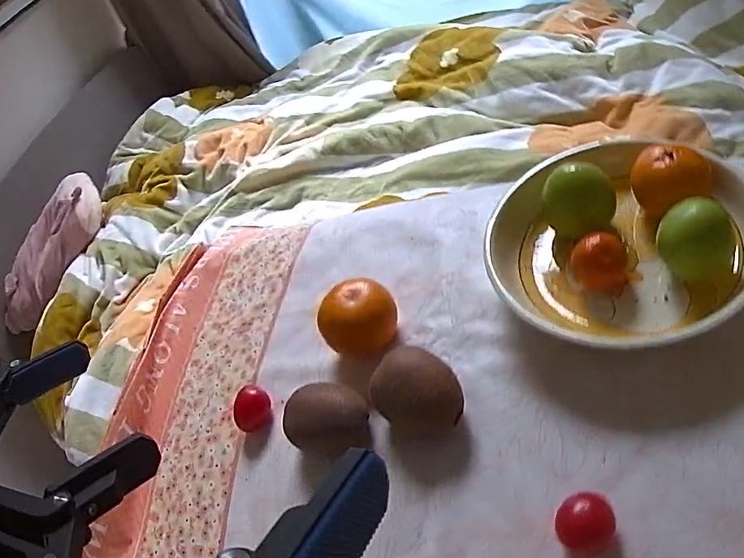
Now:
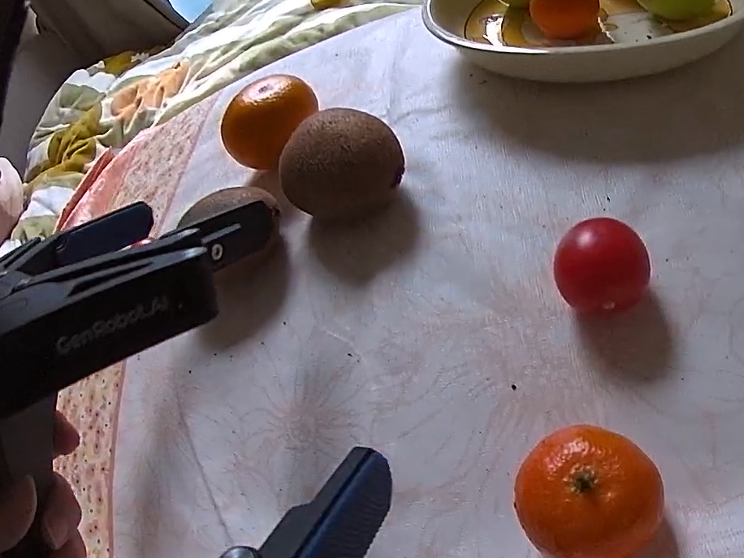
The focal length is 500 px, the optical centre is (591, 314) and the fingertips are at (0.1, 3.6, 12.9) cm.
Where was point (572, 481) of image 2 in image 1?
out of view
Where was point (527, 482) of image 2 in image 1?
out of view
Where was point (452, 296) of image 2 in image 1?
[489, 512]
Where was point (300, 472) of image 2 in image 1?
out of view
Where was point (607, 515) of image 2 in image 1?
out of view
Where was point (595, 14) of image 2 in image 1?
[625, 268]
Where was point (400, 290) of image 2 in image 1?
[456, 500]
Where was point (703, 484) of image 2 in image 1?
out of view
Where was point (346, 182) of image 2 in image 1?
[420, 415]
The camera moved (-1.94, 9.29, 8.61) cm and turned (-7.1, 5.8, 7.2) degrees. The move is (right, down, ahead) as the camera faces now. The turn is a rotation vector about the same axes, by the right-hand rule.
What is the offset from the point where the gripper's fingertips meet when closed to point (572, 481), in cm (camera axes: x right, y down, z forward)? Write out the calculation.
Same point in image 1: out of view, so can't triangulate
Estimated depth ≈ 11.3 cm
Right of the camera = (x − centre x) × depth ÷ focal length = (572 − 591) × 11.3 ÷ 500 = -0.4 cm
Down from the camera = (y − centre y) × depth ÷ focal length = (481 − 314) × 11.3 ÷ 500 = 3.8 cm
From the fingertips = (right, down, depth) − fingertips = (-0.4, 3.8, 11.3) − (0.1, 3.6, 12.9) = (-0.5, 0.2, -1.6) cm
Between the fingers? yes
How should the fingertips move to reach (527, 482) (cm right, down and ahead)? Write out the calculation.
Same point in image 1: out of view, so can't triangulate
Estimated depth ≈ 11.9 cm
Right of the camera ≈ -1.6 cm
Down from the camera ≈ 4.2 cm
From the fingertips = (right, down, depth) − fingertips = (-1.6, 4.2, 11.9) − (0.1, 3.6, 12.9) = (-1.7, 0.6, -1.0) cm
Between the fingers? yes
